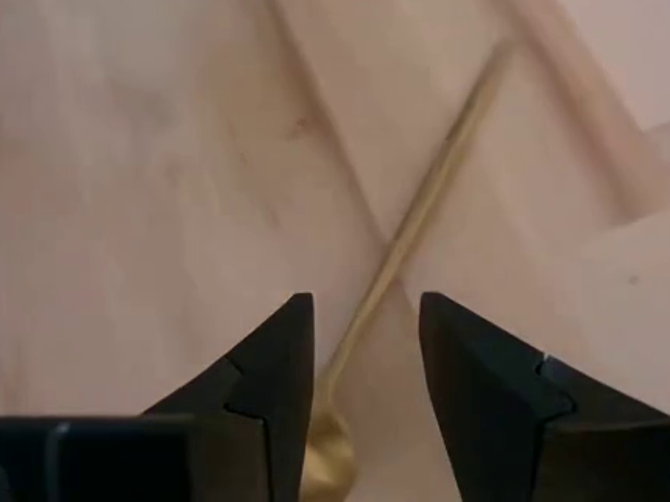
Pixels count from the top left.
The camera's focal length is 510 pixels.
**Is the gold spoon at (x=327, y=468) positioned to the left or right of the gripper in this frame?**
left

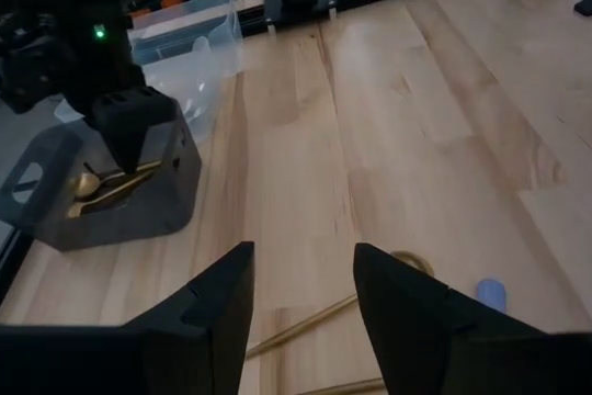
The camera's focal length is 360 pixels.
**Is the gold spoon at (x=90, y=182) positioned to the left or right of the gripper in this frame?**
left

